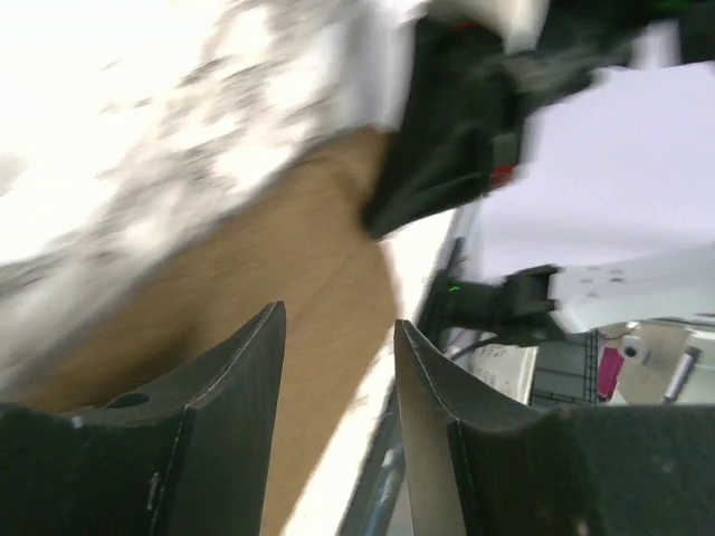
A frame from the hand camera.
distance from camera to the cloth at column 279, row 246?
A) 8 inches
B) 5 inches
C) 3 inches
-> A) 8 inches
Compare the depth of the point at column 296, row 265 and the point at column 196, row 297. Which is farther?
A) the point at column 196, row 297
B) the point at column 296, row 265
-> B) the point at column 296, row 265
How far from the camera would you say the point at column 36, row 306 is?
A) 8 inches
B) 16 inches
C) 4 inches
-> C) 4 inches
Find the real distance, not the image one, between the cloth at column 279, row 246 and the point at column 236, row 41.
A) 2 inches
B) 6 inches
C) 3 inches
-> C) 3 inches
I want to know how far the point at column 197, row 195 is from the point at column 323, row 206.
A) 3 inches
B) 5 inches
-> A) 3 inches
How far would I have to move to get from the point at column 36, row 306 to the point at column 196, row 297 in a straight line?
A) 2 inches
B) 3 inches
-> A) 2 inches
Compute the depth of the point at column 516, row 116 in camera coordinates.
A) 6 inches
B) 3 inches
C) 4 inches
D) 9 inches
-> D) 9 inches
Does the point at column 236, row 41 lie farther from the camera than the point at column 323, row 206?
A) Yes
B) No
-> B) No
